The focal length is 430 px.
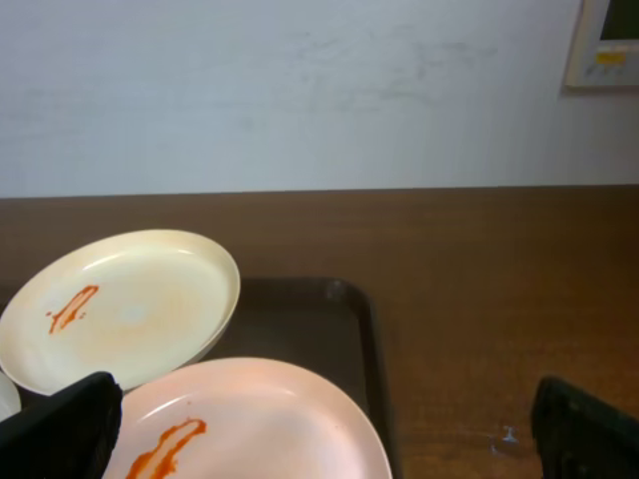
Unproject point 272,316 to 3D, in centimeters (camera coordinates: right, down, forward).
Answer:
(-4.1, 6.7, 38.1)

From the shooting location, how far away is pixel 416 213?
555 mm

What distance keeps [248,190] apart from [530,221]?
0.382 metres

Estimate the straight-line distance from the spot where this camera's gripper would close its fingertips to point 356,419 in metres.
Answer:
0.180

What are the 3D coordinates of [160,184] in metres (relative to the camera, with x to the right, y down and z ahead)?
(-0.230, -0.080, 0.626)

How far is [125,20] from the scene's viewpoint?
0.521 metres

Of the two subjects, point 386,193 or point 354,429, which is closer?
point 354,429

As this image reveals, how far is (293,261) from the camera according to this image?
18.15 inches

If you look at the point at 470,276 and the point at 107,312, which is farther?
the point at 470,276

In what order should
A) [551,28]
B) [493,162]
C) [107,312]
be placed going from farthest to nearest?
1. [493,162]
2. [551,28]
3. [107,312]

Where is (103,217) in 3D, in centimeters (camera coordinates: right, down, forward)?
(-28.5, -2.9, 56.9)

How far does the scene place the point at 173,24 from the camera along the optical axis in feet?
1.718

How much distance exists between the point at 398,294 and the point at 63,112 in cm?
50.0

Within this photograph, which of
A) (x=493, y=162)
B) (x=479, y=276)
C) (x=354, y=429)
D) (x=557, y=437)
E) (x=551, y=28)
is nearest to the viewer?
(x=557, y=437)

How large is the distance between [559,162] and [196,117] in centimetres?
51.4

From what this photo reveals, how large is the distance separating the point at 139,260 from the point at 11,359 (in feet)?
0.436

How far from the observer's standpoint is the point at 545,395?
0.293ft

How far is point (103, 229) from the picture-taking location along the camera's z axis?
0.538 meters

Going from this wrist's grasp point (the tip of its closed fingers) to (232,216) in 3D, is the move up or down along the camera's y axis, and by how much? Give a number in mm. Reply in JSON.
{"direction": "up", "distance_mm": 65}

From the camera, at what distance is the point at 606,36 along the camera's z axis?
20.57 inches

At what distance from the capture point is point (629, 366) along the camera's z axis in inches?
12.57

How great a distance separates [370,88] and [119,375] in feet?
1.449

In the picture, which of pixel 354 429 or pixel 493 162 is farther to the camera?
pixel 493 162

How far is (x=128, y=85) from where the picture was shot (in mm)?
557

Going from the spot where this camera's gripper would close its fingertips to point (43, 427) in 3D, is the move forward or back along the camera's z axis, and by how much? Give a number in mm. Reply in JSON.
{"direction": "back", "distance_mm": 24}

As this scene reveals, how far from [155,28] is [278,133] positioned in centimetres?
19.6

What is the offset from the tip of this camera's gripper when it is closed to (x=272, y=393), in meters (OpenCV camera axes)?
(-0.032, 0.067, 0.191)
